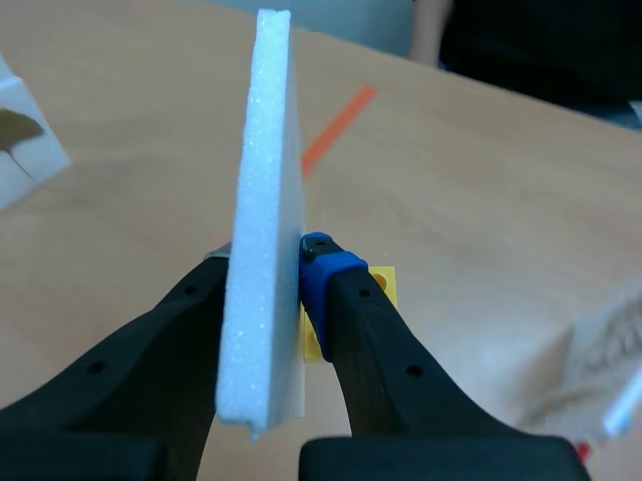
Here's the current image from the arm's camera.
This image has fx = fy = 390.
Which of these is closer to the viewer: the spot at (570, 456) or the spot at (587, 135)?
The spot at (570, 456) is closer.
Is the spot at (49, 331) nearer the camera than the spot at (195, 245), or is it the reverse?
The spot at (49, 331), it seems.
What's the distance from my viewpoint to the spot at (413, 219), in meters?
I'd estimate 0.396 m.
how far apart the spot at (195, 245) and the spot at (413, 219)
(in meters)
Around 0.213 m, point to point.
Depth estimate for the spot at (245, 241), please. (in meters)
Approximately 0.072 m.
Roughly how far is the spot at (49, 331) from the spot at (38, 32) in the actual scene, in meters?
~0.512 m
how far apart the spot at (587, 135) and the spot at (245, 241)
(in meters)
About 0.571 m, straight-line.
